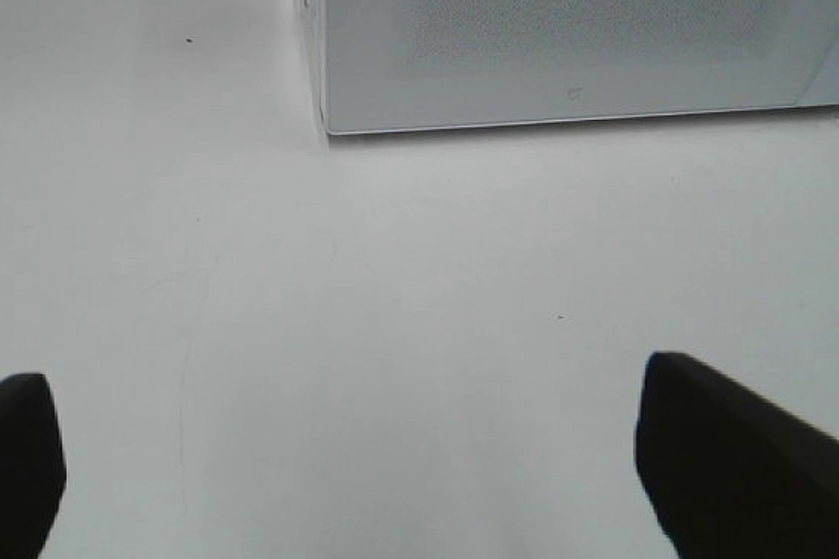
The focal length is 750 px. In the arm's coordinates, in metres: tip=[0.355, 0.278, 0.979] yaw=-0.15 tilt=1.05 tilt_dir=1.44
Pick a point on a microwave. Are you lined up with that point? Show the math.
Microwave: at (447, 24)
Spot straight below the gripper: below the image
Gap right in the image ≈ 0.062 m
Gap up in the image ≈ 0.367 m
Image right, in the arm's axes = (cos(yaw), sin(yaw)) = (cos(-0.15), sin(-0.15)) = (0.989, -0.149)
Image up, in the arm's axes = (-sin(yaw), cos(yaw)) = (0.149, 0.989)
Move = gap right × image right + gap up × image up = 0.062 × (0.989, -0.149) + 0.367 × (0.149, 0.989) = (0.116, 0.354) m
New position = tip + move = (0.355, 0.278) + (0.116, 0.354) = (0.471, 0.632) m
Length of the move = √(0.116² + 0.354²) = 0.373 m
Lined up (within 0.02 m)? 0.373 ≥ 0.02, so no
